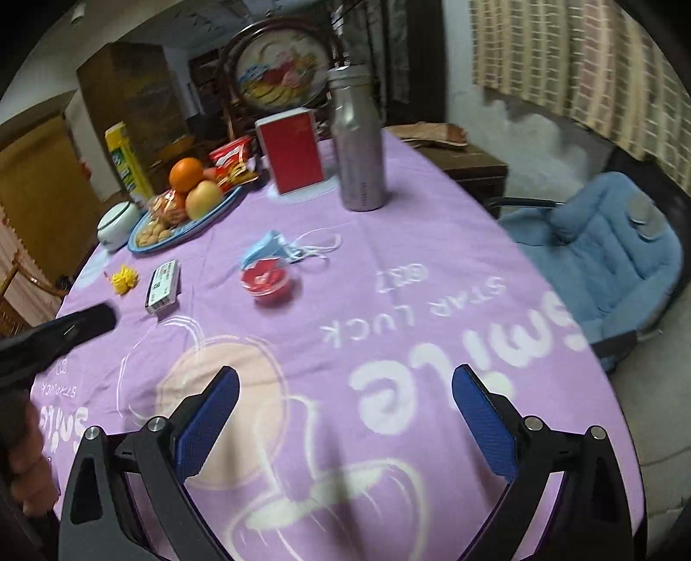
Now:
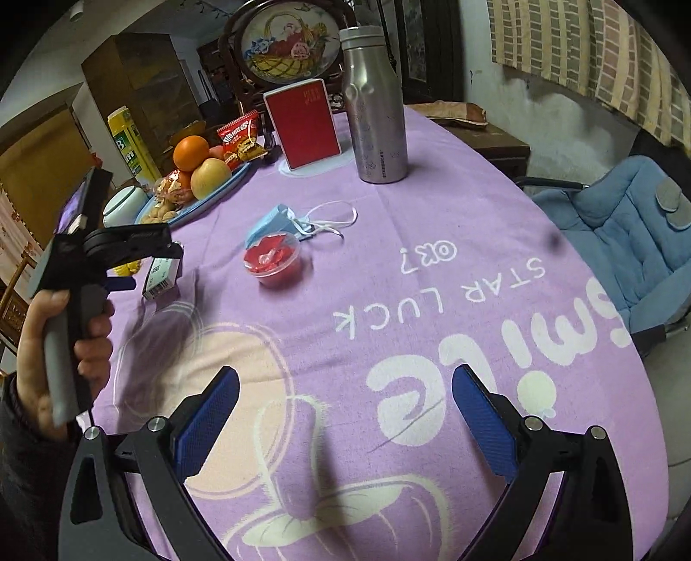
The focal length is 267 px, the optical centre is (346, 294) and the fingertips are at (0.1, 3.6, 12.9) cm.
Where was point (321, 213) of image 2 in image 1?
[309, 239]
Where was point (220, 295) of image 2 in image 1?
[218, 311]
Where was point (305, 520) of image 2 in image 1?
[301, 502]
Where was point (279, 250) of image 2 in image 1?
[273, 272]
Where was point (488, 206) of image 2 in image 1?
[456, 231]
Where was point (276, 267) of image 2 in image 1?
[271, 287]
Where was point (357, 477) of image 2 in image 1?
[345, 462]
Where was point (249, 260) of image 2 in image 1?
[246, 280]
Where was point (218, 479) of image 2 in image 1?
[221, 470]
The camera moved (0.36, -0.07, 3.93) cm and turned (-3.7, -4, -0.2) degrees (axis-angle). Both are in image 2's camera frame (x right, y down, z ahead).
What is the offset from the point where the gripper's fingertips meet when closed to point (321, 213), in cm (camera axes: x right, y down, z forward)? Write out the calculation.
Same point in image 1: (309, 239)
Lens distortion: small
With the camera's turn undone = (309, 239) rotated by (3.7, 4, 0.2) degrees = (328, 221)
Shift in y = 221 - 213 = 8 px, too small to triangulate
Estimated depth: about 30.8 cm
Right of the camera: about -3.0 cm
Down from the camera: about -9.6 cm
From the fingertips = (right, down, depth) - fingertips = (-3.0, -9.6, 30.8) - (0.1, 3.6, 12.9) = (-3.1, -13.2, 17.9) cm
If I closed now, would that point be between the fingertips? no
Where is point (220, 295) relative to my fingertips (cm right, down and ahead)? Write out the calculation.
Same point in image 1: (218, 311)
Lens distortion: small
With the camera's turn undone = (218, 311) rotated by (3.7, 4, 0.2) degrees = (240, 293)
Shift in x = 240 - 220 = 20 px
Pixels from centre = 240 - 346 = -106 px
Depth = (focal length * move right - pixels from centre * move ahead) / shift = (267 * 0.36 - (-106) * 3.93) / 20 = (96.12 - (-416.58)) / 20 = 512.7 / 20 = 25.6 cm
Right of the camera: about -13.2 cm
Down from the camera: about 0.1 cm
From the fingertips = (right, down, depth) - fingertips = (-13.2, 0.1, 25.6) - (0.1, 3.6, 12.9) = (-13.3, -3.5, 12.7) cm
If I closed now, would that point be between the fingertips? no
